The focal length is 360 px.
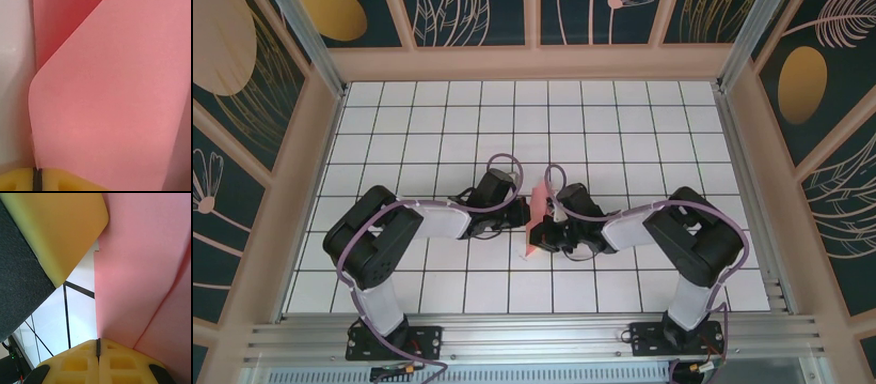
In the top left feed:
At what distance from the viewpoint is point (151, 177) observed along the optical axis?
4.72 inches

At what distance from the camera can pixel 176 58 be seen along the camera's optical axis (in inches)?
4.67

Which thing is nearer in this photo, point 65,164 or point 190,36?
point 65,164

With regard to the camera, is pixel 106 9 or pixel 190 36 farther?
pixel 190 36

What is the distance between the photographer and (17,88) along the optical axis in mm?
93

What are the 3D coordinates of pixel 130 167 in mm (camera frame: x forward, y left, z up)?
(113, -10, -21)

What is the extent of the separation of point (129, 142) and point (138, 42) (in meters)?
0.03

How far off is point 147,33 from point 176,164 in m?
0.05

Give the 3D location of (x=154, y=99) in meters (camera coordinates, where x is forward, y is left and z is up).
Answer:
(0.115, -0.017, -0.001)

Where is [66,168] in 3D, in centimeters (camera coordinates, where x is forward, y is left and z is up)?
(10.0, 0.8, -2.0)

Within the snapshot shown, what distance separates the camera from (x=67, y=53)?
0.320 ft

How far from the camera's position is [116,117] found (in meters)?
0.11

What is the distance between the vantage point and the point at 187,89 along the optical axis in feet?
0.42

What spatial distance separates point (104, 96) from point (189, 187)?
0.188ft

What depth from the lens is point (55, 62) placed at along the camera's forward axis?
0.316 ft

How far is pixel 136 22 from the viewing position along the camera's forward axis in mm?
107

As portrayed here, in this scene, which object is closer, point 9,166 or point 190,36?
point 9,166

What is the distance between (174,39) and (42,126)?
0.169 ft

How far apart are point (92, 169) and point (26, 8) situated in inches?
1.90

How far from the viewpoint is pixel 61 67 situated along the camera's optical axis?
0.319 feet
